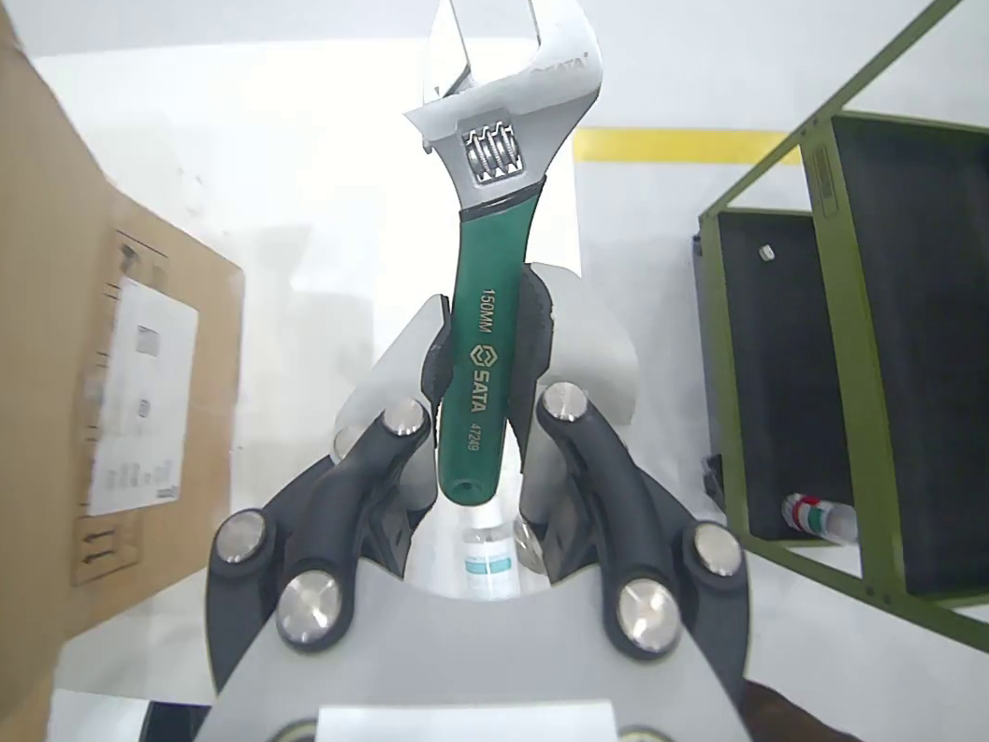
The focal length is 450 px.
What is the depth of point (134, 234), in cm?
26.1
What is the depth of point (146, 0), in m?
1.212
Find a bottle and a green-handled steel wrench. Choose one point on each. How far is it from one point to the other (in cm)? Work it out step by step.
Bottle: pixel (487, 541), depth ≈ 34.8 cm
Green-handled steel wrench: pixel (495, 136), depth ≈ 10.7 cm
Offset in the image plane ≈ 22.4 cm
Depth offset = 34.8 - 10.7 = 24.1 cm
Distance = sqrt(offset in the image plane^2 + depth offset^2) = sqrt(22.4^2 + 24.1^2) = 32.9 cm
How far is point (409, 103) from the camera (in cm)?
43.8
